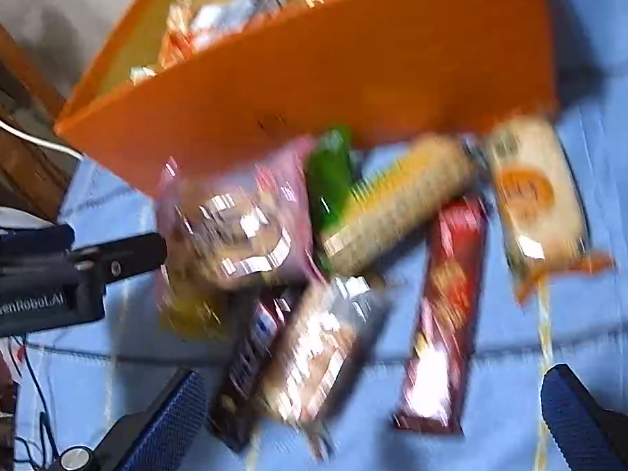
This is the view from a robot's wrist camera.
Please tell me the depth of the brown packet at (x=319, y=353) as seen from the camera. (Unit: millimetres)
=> 200 millimetres
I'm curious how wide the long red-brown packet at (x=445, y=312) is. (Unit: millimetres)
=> 28 millimetres
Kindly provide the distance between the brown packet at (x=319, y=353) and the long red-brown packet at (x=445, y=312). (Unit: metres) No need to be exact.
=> 0.06 metres
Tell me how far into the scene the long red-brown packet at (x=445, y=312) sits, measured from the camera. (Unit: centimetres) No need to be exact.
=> 19 centimetres
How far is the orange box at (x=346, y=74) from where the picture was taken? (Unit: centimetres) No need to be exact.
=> 20 centimetres
